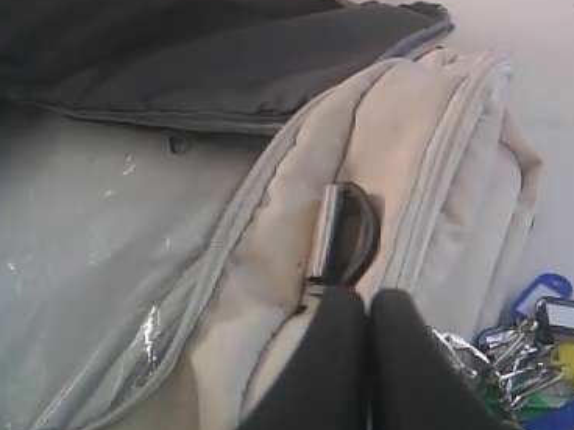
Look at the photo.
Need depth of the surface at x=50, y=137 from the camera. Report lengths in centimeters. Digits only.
51.7
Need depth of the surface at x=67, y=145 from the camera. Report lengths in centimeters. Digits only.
51.2
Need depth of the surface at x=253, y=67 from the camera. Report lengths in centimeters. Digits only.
44.7
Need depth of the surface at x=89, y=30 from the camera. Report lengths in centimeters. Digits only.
49.7
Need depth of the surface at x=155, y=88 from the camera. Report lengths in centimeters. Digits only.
45.7
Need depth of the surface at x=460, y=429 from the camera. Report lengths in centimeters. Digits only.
7.9
